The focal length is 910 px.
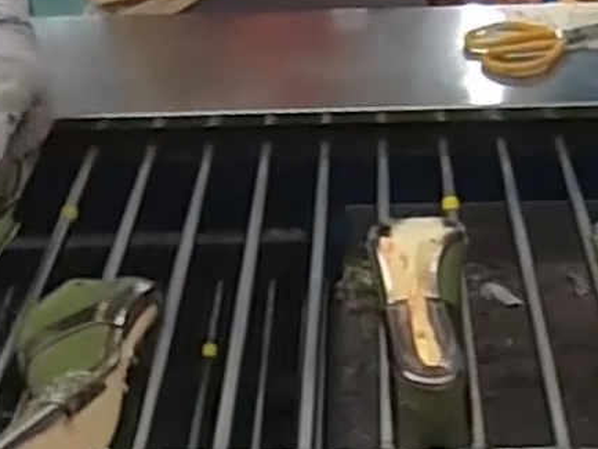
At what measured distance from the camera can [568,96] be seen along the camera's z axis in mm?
1004

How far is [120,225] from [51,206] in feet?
0.256

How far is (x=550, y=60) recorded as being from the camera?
38.29 inches

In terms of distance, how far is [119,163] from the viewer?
3.177 ft

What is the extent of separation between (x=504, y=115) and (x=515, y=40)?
0.096m

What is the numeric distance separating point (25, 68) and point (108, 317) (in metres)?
0.265

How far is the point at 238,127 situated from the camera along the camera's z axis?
0.988 meters

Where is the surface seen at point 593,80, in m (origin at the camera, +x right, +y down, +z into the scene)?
(0.325, -0.159, 0.980)

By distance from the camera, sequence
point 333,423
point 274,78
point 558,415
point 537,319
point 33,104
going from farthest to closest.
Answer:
point 274,78
point 333,423
point 33,104
point 537,319
point 558,415

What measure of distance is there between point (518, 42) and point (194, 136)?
378 millimetres

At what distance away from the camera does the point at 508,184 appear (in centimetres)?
90.6

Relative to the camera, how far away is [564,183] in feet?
2.980

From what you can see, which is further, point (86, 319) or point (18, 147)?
point (18, 147)

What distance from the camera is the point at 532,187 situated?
91.4cm

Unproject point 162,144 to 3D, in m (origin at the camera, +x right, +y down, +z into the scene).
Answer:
(-0.147, -0.087, 0.981)

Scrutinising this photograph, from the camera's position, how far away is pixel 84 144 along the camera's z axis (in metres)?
0.989

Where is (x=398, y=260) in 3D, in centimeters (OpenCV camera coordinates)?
(8.1, 2.9, 73.6)

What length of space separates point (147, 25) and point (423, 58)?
516 mm

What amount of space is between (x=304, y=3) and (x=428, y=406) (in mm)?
656

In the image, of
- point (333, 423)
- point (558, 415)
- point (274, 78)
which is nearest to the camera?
point (558, 415)

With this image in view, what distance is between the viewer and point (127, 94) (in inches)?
51.11

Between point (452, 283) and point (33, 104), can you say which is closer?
point (452, 283)

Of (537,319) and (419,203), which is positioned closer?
(537,319)
